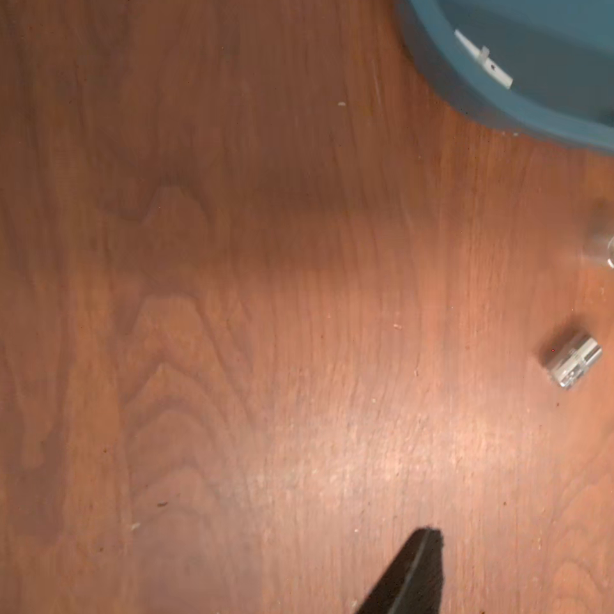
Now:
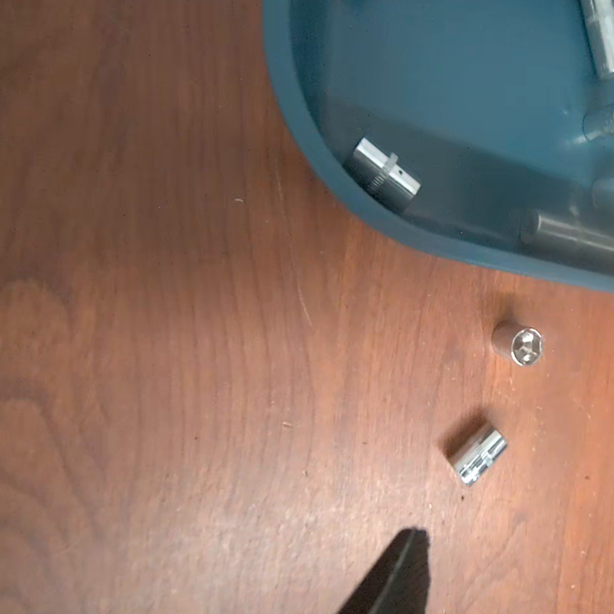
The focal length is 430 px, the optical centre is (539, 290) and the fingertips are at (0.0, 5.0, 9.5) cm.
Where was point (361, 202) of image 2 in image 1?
[475, 76]
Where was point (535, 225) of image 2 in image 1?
out of view
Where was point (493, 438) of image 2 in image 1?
[589, 346]
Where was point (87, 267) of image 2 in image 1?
[219, 173]
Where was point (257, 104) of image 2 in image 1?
[351, 2]
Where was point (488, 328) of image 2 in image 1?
[579, 238]
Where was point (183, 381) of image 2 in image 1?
[306, 284]
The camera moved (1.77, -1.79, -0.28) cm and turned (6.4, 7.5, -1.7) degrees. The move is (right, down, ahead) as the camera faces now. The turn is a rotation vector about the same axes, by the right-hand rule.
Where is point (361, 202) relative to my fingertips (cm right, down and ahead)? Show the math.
In image 1: (475, 76)
Lens distortion: small, but non-square pixels can throw off triangulation
Depth by eye ≈ 11.3 cm
Right of the camera = (x - centre x) × depth / focal length = (361 - 539) × 11.3 / 430 = -4.7 cm
Down from the camera = (y - centre y) × depth / focal length = (202 - 290) × 11.3 / 430 = -2.3 cm
From the fingertips = (right, down, depth) - fingertips = (-4.7, -2.3, 11.3) - (0.0, 5.0, 9.5) = (-4.7, -7.3, 1.8) cm
Would the fingertips close on that exact spot? no
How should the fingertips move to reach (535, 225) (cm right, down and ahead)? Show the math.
In image 1: out of view, so can't triangulate
Depth by eye ≈ 20.1 cm
Right of the camera = (x - centre x) × depth / focal length = (535 - 539) × 20.1 / 430 = -0.2 cm
Down from the camera = (y - centre y) × depth / focal length = (225 - 290) × 20.1 / 430 = -3.0 cm
From the fingertips = (right, down, depth) - fingertips = (-0.2, -3.0, 20.1) - (0.0, 5.0, 9.5) = (-0.2, -8.0, 10.6) cm
Would the fingertips close on that exact spot? no
